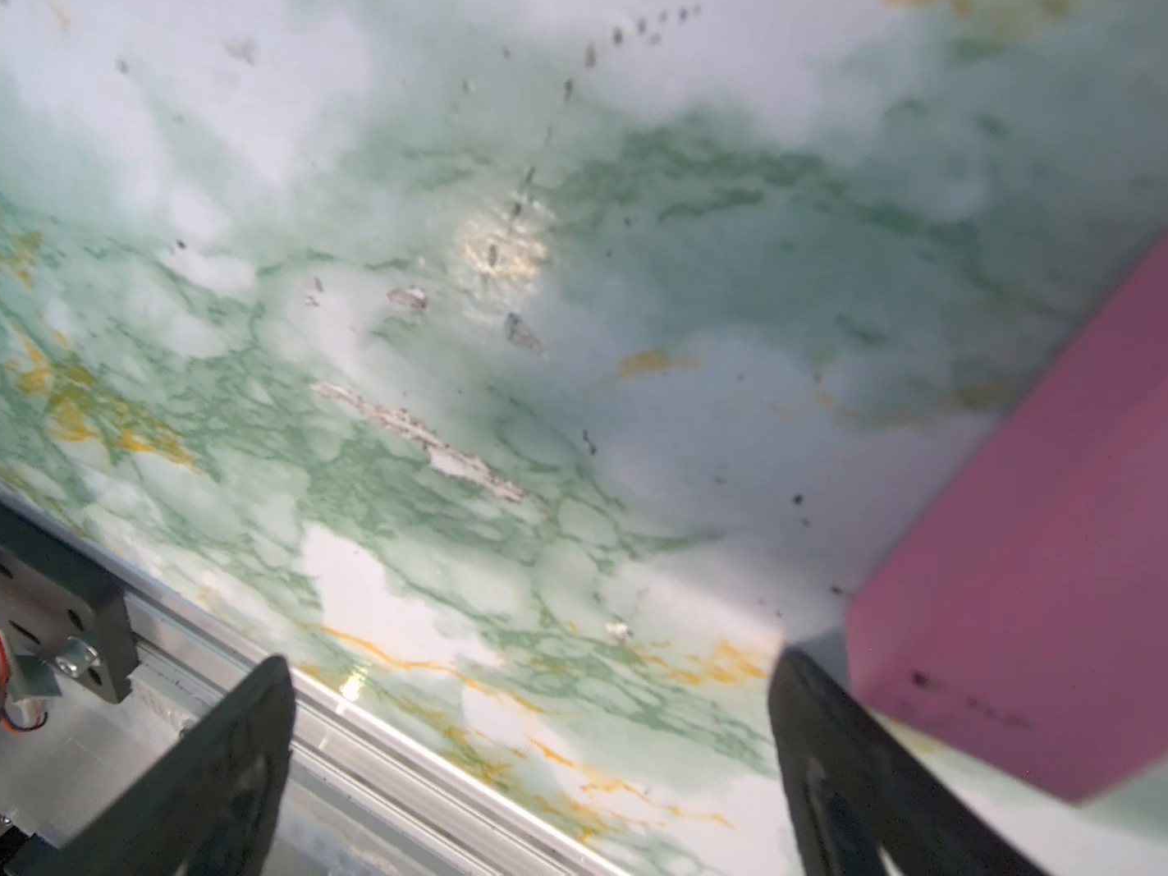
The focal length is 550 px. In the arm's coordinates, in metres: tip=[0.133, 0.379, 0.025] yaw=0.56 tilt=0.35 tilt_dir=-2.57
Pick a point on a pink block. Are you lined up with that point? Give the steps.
Pink block: at (1062, 624)
Where the gripper would land: (554, 604)
Error right in the image ≈ 0.062 m
Error up in the image ≈ 0.038 m, ignoring height (the point only appears below the landing spot because of the viewpoint)
Image right, in the arm's axes = (cos(yaw), sin(yaw)) = (cos(0.56), sin(0.56)) = (0.847, 0.531)
Image up, in the arm's axes = (-sin(yaw), cos(yaw)) = (-0.531, 0.847)
Move = error right · image right + error up · image up = 0.062 · (0.847, 0.531) + 0.038 · (-0.531, 0.847) = (0.032, 0.065) m
Target = tip + move = (0.133, 0.379) + (0.032, 0.065) = (0.165, 0.444) m
Length of the move = √(0.032² + 0.065²) = 0.072 m
Lined up (within 0.02 m)? 0.072 ≥ 0.02, so no
